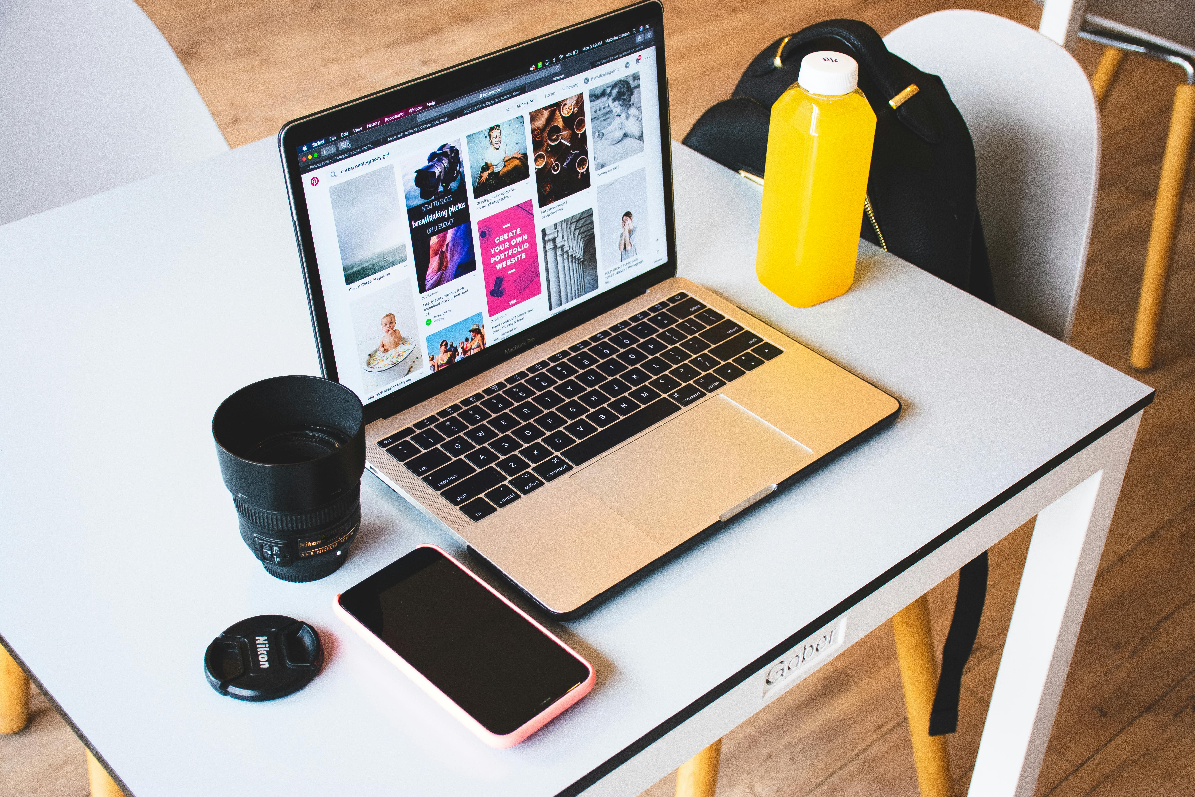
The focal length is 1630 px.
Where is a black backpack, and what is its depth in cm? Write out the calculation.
Location: (893, 210)
Opposite edges: (833, 19), (952, 730)
Span in the image = sqrt((952 - 833)**2 + (730 - 19)**2) = 721 px
Physical span ~ 52.9 cm
Distance from the camera = focal length * physical span / span in the image = 1630 * 52.9 / 721 = 119.6 cm
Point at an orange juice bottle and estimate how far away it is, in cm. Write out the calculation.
Location: (815, 182)
Opposite edges: (798, 306), (832, 53)
Span in the image = sqrt((832 - 798)**2 + (306 - 53)**2) = 255 px
Physical span ~ 16.9 cm
Distance from the camera = focal length * physical span / span in the image = 1630 * 16.9 / 255 = 108.0 cm
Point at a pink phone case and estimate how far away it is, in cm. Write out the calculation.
Location: (447, 700)
Opposite edges: (332, 607), (562, 710)
Span in the image = sqrt((562 - 332)**2 + (710 - 607)**2) = 252 px
Physical span ~ 13.0 cm
Distance from the camera = focal length * physical span / span in the image = 1630 * 13.0 / 252 = 84.1 cm
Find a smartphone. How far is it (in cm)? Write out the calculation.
Location: (465, 645)
Opposite edges: (362, 581), (565, 708)
Span in the image = sqrt((565 - 362)**2 + (708 - 581)**2) = 239 px
Physical span ~ 12.8 cm
Distance from the camera = focal length * physical span / span in the image = 1630 * 12.8 / 239 = 87.3 cm
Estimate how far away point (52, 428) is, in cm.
103.0
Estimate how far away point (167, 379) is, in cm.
107.2
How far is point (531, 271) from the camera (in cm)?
104.9
